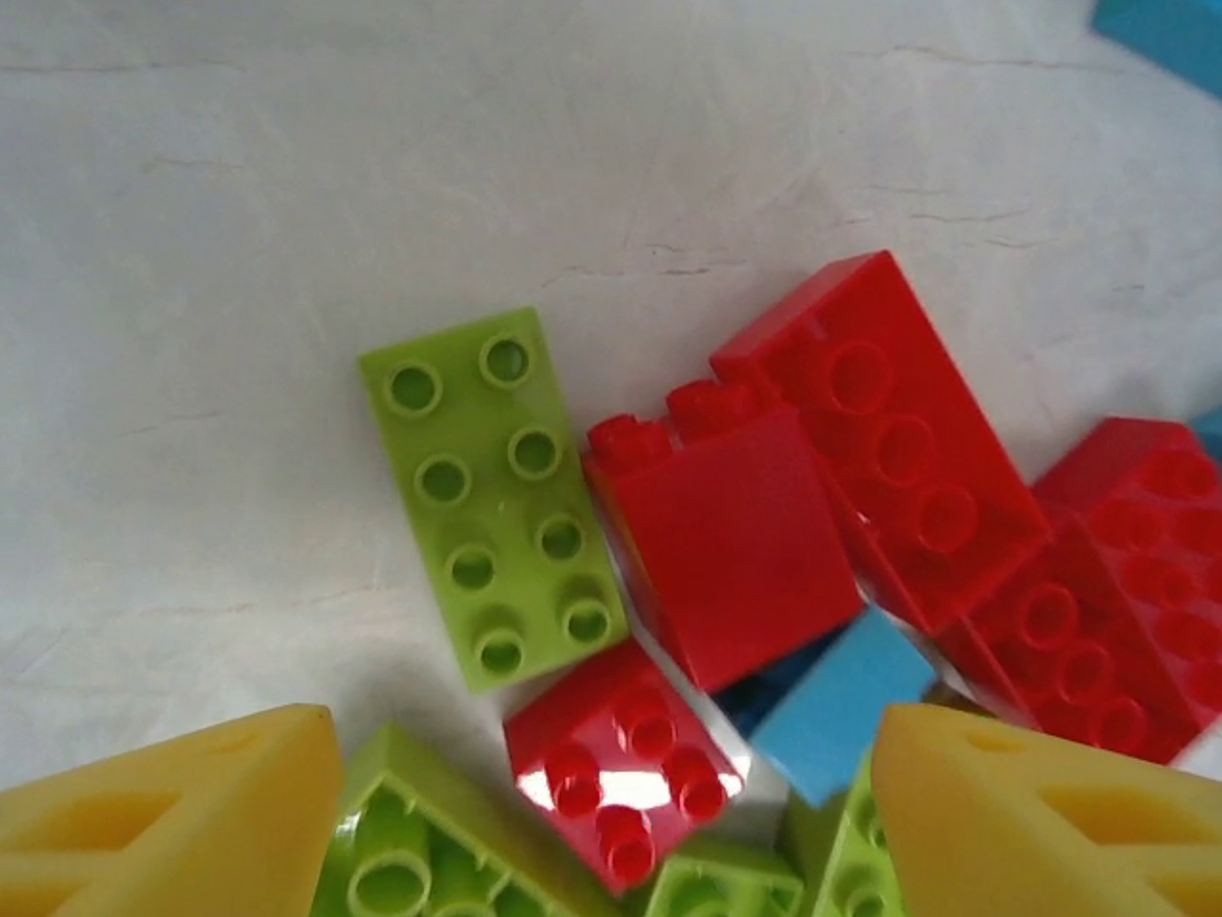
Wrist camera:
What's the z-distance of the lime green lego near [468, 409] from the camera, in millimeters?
The lime green lego near [468, 409] sits about 127 mm away.

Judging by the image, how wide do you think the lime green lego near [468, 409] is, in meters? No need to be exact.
About 0.03 m across.

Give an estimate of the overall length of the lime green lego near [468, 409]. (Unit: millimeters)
Somewhere around 62 mm.

